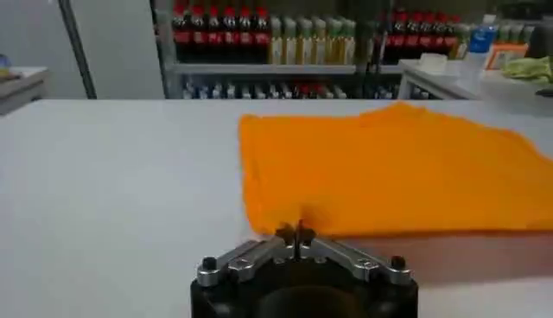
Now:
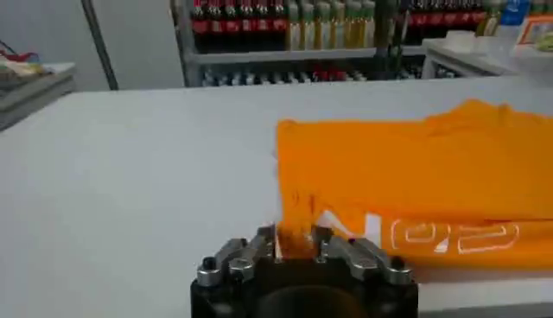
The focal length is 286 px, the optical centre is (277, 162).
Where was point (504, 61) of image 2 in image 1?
[472, 85]
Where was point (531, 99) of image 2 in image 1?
[495, 123]
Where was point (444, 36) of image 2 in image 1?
[419, 58]
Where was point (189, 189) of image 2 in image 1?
[155, 208]
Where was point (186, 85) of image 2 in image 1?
[165, 94]
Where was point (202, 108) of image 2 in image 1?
[177, 121]
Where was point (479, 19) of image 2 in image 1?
[452, 44]
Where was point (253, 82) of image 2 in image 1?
[234, 94]
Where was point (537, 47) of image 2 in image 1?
[503, 73]
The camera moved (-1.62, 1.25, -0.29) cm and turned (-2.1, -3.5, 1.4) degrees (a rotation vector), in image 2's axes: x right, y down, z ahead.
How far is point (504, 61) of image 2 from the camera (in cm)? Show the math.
Match in image 1: (472, 85)
Lens distortion: small
With the camera's turn undone = (472, 85) rotated by (2.1, 3.5, -1.4) degrees = (499, 65)
Shift in x = 499 - 504 = -5 px, too small to triangulate
Depth ≈ 91.1 cm
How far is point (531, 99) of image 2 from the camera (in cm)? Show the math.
Match in image 1: (495, 123)
Lens distortion: small
With the camera's turn undone = (495, 123) rotated by (2.1, 3.5, -1.4) degrees = (524, 104)
Shift in x = 524 - 531 = -7 px, too small to triangulate
Depth ≈ 61.6 cm
